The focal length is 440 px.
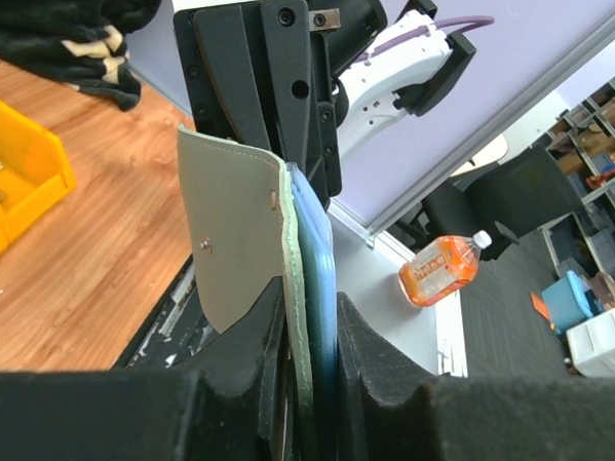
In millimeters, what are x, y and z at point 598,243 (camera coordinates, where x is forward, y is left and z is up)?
(4346, -2909, -133)

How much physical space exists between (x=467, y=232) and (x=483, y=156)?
551 mm

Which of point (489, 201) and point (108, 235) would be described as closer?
point (108, 235)

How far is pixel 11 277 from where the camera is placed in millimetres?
473

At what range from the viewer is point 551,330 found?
139.72 inches

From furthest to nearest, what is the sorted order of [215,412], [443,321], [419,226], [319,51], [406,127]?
[419,226], [443,321], [406,127], [319,51], [215,412]

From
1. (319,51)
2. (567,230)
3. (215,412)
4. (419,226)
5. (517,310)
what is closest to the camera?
(215,412)

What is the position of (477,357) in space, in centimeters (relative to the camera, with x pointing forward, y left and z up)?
(256.7, -100.1, -74.7)

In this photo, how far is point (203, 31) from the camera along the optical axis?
0.186 metres

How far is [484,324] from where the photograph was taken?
2.866m

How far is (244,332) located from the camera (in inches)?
3.78

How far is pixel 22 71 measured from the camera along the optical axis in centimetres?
64.9

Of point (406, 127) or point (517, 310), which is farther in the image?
point (517, 310)

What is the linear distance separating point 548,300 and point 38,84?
406.4 centimetres

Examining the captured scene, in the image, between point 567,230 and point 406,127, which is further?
point 567,230

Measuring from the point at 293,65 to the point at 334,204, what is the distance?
77.8cm

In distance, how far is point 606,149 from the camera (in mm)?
5043

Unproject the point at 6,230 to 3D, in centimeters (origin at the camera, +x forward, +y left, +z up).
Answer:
(46.1, 31.2, 0.0)

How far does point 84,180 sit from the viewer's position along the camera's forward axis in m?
0.605

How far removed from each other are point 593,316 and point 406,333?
3384 millimetres

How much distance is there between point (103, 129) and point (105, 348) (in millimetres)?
354

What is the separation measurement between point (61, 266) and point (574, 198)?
2.474m

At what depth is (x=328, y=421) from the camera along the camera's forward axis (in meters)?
0.102
